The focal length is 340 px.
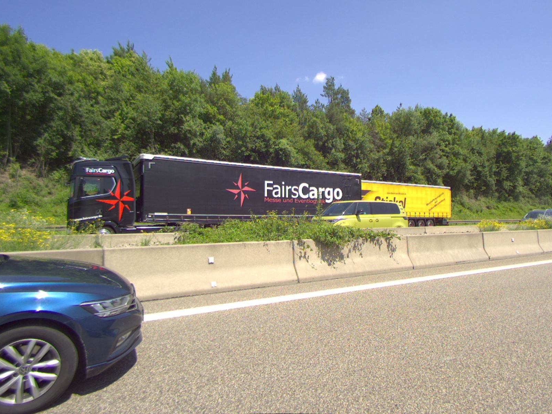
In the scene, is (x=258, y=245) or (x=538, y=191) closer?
(x=258, y=245)

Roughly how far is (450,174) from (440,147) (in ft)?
15.5

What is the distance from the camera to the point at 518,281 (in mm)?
6987

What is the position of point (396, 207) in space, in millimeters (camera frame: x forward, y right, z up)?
(14920, 5343, -7)

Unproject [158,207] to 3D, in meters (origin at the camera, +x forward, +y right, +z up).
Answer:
(16.24, -5.53, -0.02)

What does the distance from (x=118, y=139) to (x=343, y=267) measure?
31.9 meters

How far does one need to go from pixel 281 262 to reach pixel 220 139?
29332 millimetres

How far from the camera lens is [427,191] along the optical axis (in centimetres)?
3193

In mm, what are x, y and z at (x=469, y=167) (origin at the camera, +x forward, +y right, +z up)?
(62056, 35851, 7065)

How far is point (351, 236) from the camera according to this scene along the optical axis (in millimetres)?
7752

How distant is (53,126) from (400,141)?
4225 cm

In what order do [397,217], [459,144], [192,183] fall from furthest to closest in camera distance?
1. [459,144]
2. [192,183]
3. [397,217]

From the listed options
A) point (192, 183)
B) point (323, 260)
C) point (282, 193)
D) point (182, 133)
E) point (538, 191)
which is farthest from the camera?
point (538, 191)

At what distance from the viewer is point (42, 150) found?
30.3m

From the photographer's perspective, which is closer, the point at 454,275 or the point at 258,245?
the point at 258,245

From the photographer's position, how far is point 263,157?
39898 mm

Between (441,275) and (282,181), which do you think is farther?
(282,181)

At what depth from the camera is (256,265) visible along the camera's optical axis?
261 inches

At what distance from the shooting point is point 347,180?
2211cm

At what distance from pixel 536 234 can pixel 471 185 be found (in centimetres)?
5688

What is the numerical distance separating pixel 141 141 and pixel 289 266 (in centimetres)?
3365

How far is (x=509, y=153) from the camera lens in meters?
63.0

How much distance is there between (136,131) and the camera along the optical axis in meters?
34.8
